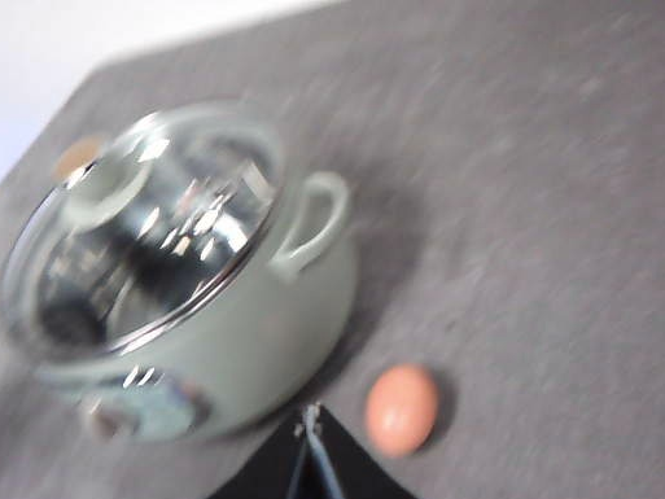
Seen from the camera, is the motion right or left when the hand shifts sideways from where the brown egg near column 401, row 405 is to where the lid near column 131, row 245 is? left
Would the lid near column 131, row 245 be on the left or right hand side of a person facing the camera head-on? right
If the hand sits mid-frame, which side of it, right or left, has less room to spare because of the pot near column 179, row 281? left
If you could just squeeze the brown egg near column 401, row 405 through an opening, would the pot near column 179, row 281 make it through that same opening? no
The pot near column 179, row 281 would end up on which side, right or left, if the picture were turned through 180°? right
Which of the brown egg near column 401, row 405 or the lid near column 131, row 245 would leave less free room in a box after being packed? the lid
